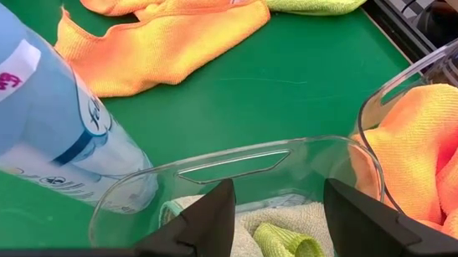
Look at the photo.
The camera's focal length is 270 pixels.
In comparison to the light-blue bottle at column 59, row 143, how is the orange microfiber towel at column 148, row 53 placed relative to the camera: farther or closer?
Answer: Farther
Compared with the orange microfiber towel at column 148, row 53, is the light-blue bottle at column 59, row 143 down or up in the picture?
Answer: Down
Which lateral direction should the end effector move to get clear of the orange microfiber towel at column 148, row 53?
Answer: Right
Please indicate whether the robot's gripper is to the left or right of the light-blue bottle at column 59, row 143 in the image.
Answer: Right
